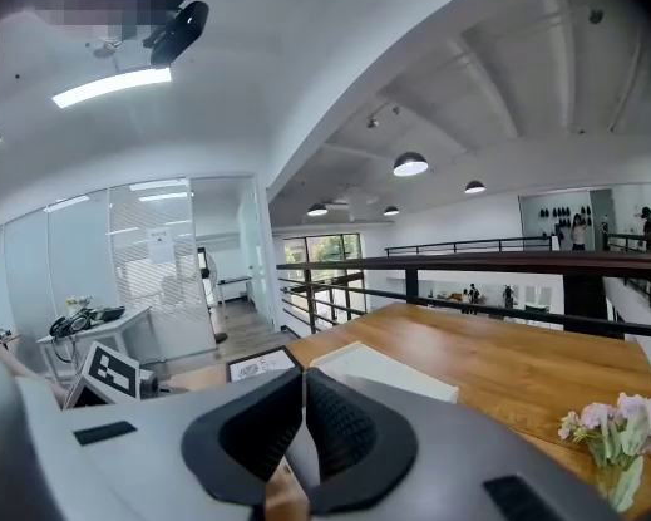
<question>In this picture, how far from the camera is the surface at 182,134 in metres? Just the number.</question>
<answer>2.04</answer>
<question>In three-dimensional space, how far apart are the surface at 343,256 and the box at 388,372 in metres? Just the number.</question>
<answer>7.23</answer>
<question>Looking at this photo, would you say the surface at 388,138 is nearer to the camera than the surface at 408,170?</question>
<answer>No</answer>
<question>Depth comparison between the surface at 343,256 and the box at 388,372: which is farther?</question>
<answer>surface at 343,256</answer>
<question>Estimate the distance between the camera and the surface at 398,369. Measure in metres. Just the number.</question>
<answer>0.31</answer>
